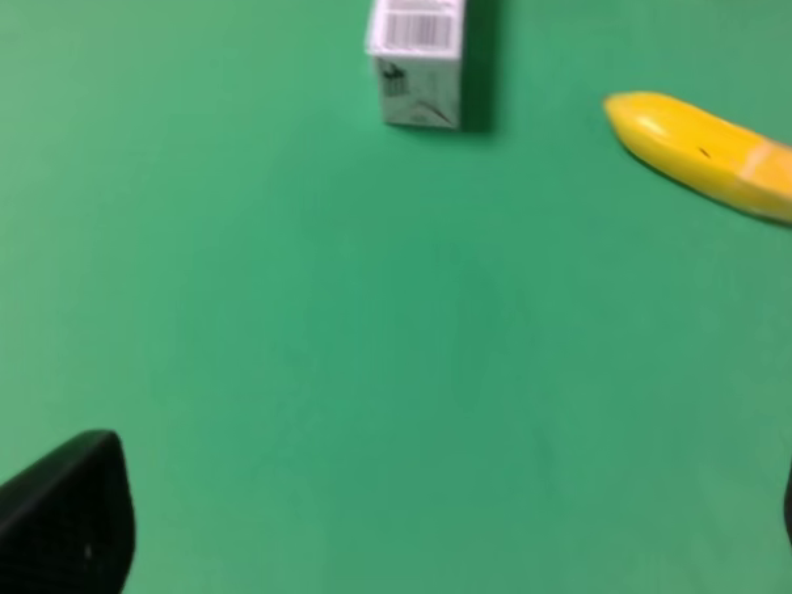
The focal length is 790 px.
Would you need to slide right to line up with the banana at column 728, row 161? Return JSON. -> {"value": true}
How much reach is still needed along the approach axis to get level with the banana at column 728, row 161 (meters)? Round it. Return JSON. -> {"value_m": 0.28}
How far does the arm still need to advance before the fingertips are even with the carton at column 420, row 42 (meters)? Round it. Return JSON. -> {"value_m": 0.28}
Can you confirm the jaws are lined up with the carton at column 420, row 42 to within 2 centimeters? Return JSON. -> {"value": false}
